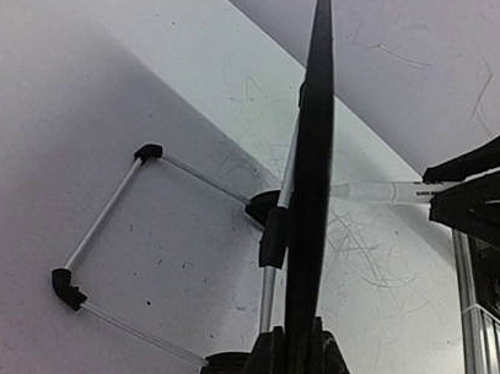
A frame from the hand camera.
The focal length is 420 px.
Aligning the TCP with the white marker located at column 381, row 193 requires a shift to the right.
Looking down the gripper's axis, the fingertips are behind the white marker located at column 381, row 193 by 0.091 m.
